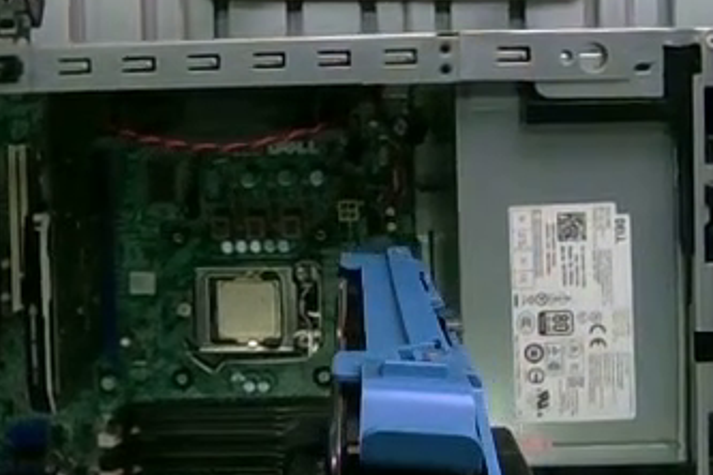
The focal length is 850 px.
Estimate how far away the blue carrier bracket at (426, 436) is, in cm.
12.4
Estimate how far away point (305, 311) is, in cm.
43.9
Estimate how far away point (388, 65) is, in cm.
28.3
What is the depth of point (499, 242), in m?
0.299
